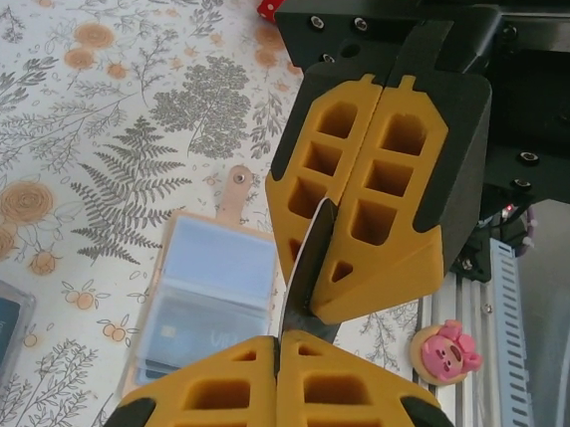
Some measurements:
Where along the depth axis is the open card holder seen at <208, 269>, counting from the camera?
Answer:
33.3cm
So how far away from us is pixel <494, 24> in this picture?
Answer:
9.8cm
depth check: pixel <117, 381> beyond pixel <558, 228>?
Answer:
no
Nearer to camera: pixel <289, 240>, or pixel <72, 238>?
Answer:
pixel <289, 240>
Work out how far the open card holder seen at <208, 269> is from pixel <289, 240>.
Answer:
23.6cm
